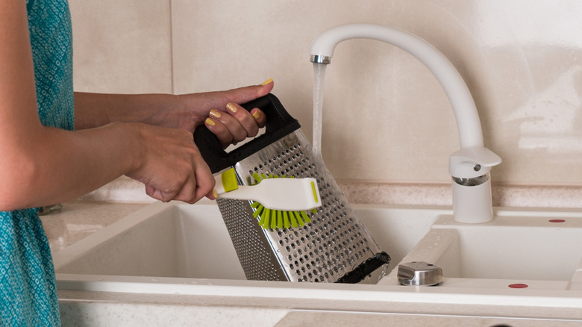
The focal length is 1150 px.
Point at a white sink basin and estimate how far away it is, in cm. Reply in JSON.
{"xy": [206, 241], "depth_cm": 164.3}
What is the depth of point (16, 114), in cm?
104.2
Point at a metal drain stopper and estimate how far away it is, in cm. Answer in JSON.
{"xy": [419, 274], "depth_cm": 123.9}
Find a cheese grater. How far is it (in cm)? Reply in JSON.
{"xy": [298, 245], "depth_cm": 138.9}
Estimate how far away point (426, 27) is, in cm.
159.4
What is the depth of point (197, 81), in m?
1.694
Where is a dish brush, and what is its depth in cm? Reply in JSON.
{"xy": [273, 198], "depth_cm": 135.2}
